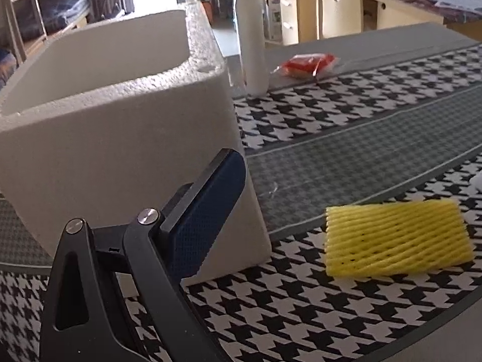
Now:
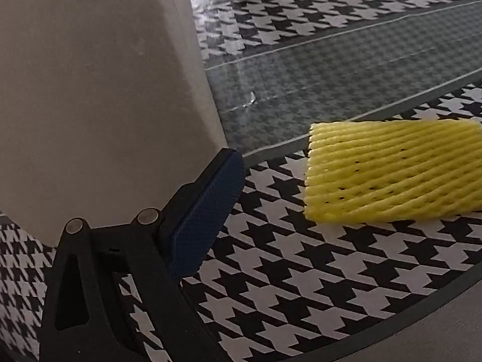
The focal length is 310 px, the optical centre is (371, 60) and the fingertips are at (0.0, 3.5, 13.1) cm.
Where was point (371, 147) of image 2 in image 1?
[373, 223]
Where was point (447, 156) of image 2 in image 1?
[431, 226]
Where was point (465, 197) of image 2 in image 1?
[445, 256]
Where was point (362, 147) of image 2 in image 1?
[366, 223]
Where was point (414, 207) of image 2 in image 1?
[407, 264]
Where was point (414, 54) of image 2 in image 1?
[405, 147]
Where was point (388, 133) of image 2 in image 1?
[385, 212]
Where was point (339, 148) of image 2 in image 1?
[349, 224]
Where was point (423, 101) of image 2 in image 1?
[412, 186]
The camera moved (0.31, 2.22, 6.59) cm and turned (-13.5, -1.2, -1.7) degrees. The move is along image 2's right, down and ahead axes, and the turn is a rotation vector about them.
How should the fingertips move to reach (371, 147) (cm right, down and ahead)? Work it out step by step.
Match in image 1: (373, 223)
Lens distortion: too large to triangulate
Estimated depth ≈ 17.6 cm
Right of the camera ≈ 0.0 cm
Down from the camera ≈ 5.1 cm
From the fingertips = (right, down, depth) − fingertips = (0.0, 5.1, 17.6) − (0.0, 3.5, 13.1) = (0.0, 1.6, 4.5) cm
Between the fingers? no
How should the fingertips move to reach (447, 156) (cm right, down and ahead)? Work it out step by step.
Match in image 1: (431, 226)
Lens distortion: too large to triangulate
Estimated depth ≈ 17.6 cm
Right of the camera ≈ 4.5 cm
Down from the camera ≈ 5.7 cm
From the fingertips = (right, down, depth) − fingertips = (4.5, 5.7, 17.6) − (0.0, 3.5, 13.1) = (4.5, 2.2, 4.5) cm
Between the fingers? no
